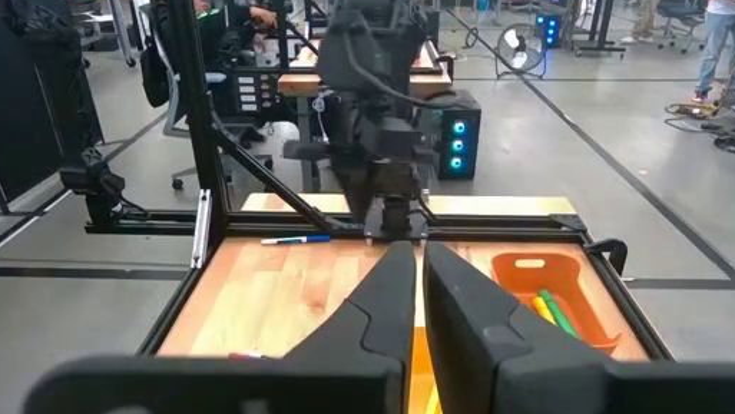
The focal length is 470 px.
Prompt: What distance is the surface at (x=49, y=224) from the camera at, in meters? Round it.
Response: I'd estimate 2.55 meters.

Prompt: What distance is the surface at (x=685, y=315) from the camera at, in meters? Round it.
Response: I'd estimate 1.79 meters.

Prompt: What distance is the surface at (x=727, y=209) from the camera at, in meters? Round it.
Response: I'd estimate 2.47 meters.

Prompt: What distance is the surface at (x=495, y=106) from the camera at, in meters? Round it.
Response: I'd estimate 4.00 meters.

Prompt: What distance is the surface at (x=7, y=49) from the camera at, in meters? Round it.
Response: I'd estimate 2.51 meters.

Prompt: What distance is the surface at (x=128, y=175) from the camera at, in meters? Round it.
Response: I'd estimate 2.93 meters.

